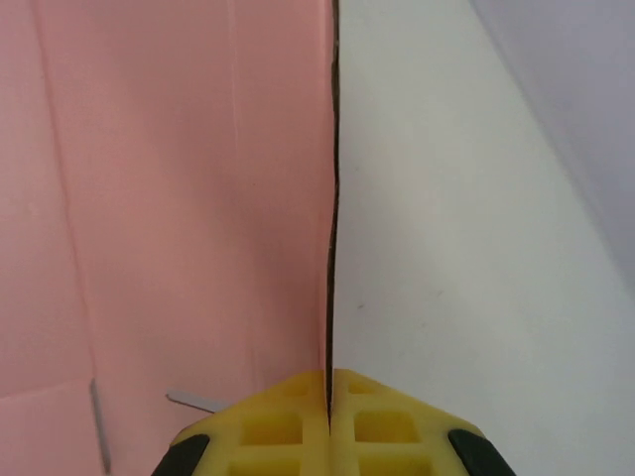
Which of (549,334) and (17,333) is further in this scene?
(549,334)

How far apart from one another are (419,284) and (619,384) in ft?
0.956

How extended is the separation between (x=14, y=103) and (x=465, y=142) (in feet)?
1.034

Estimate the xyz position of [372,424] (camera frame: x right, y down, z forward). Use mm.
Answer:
(10, 35, 72)

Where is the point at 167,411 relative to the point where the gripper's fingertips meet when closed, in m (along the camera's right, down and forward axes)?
(-0.072, 0.045, 0.084)

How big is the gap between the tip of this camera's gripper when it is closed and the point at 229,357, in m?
0.122

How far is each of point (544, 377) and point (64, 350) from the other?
1.157ft

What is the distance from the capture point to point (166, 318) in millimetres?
185

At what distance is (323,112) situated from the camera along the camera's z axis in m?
0.270

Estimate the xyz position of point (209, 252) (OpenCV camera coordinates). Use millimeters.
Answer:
(-58, 8, 206)

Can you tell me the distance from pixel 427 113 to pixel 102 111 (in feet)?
0.788

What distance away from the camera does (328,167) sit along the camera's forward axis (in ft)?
0.862

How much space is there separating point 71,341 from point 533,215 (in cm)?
38.3

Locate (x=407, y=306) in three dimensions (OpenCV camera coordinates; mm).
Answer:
(60, 47, 266)

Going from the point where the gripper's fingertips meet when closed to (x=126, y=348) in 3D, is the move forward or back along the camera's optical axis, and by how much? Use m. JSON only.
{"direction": "forward", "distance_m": 0.078}

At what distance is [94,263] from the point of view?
0.556 ft

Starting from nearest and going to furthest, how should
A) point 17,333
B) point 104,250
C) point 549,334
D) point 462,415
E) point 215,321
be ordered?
point 17,333, point 104,250, point 215,321, point 462,415, point 549,334

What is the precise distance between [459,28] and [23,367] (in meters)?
0.424

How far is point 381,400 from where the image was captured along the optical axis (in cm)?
7.5

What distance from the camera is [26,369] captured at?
15.1 centimetres

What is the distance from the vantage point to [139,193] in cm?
18.6

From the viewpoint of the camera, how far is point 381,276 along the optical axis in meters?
0.259

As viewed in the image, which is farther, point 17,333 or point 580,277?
point 580,277

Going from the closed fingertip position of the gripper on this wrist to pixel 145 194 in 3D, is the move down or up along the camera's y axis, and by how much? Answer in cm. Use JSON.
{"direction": "up", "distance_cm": 5.7}

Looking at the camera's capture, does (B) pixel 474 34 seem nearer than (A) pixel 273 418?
No

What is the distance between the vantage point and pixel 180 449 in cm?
6.0

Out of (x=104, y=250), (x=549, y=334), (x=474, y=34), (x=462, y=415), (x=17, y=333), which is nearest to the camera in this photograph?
(x=17, y=333)
